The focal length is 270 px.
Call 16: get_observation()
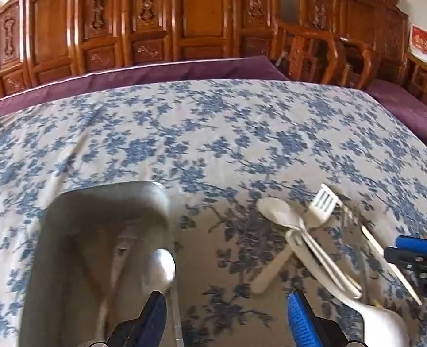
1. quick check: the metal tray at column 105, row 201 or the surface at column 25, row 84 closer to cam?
The metal tray at column 105, row 201.
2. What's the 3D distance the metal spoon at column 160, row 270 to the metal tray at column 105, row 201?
0.091 metres.
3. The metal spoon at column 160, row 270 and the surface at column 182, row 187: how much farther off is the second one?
0.105 metres.
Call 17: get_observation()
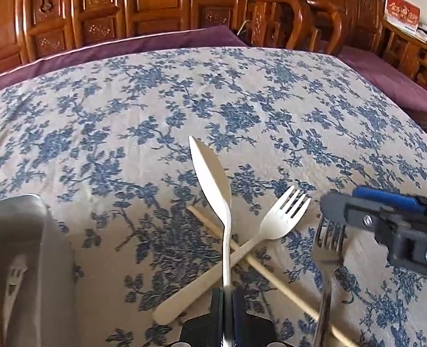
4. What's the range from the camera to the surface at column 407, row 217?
0.110 metres.
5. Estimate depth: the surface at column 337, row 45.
0.666 metres.
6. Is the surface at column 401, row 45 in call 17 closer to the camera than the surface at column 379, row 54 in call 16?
Yes.
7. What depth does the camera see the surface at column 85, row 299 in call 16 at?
0.209 metres.
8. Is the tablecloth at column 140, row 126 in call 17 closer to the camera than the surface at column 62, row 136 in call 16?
Yes.
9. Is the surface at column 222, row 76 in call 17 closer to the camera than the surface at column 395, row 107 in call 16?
Yes.
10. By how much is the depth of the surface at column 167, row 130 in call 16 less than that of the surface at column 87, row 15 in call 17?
0.474 metres.
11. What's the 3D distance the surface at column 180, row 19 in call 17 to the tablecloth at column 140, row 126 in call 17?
0.935 metres.
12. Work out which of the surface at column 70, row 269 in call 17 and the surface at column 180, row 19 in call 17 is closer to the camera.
The surface at column 70, row 269 in call 17.
